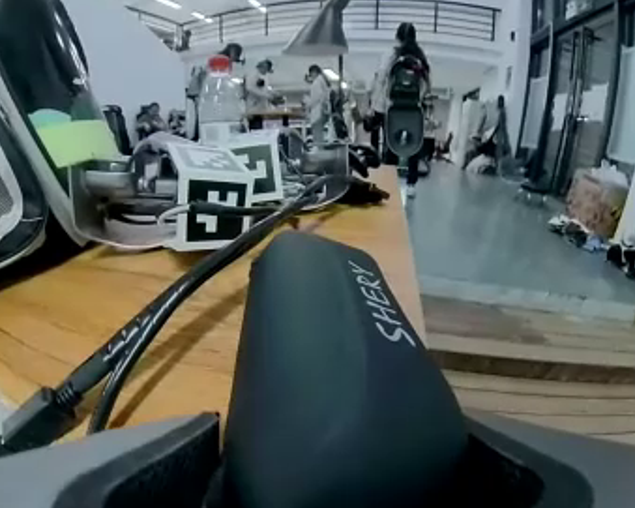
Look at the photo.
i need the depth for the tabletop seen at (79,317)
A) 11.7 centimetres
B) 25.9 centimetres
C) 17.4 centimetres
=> C)
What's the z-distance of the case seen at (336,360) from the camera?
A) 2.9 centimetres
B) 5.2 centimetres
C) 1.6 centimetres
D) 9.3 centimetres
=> D)
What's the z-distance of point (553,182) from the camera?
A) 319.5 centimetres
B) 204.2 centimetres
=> A)
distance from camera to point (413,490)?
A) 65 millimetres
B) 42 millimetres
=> A)
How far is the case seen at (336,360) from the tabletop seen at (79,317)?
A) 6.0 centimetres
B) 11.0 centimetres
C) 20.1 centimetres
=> C)
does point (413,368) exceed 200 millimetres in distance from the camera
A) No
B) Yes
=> A)
